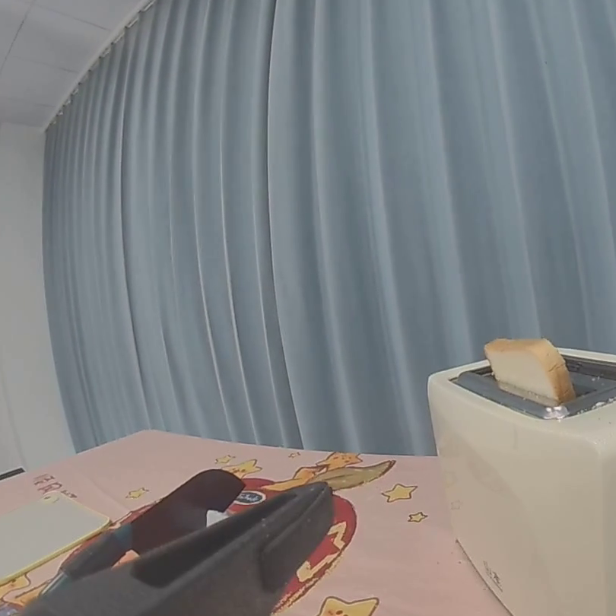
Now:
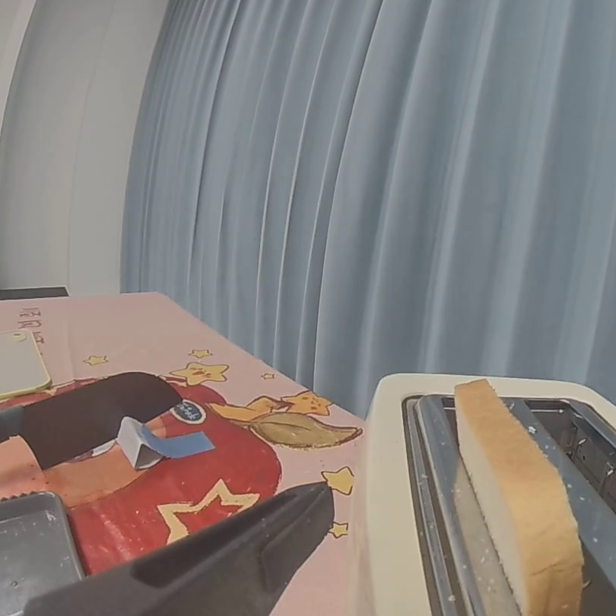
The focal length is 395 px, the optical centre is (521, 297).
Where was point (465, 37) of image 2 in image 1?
[352, 122]
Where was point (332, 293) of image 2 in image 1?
[301, 382]
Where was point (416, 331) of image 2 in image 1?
[388, 392]
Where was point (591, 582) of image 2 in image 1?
[577, 392]
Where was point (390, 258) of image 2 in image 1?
[345, 333]
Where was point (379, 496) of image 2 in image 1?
[470, 405]
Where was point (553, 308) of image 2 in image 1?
[500, 327]
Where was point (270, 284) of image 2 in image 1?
[235, 395]
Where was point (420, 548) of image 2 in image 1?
[502, 406]
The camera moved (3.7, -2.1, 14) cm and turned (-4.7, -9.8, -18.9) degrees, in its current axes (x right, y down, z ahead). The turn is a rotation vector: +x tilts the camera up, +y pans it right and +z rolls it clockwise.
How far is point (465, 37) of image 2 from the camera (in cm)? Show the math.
Same point in image 1: (352, 122)
Lens distortion: too large to triangulate
Estimated depth ~ 94.3 cm
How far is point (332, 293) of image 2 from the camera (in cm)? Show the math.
Same point in image 1: (301, 382)
Lens distortion: too large to triangulate
Estimated depth ~ 111.3 cm
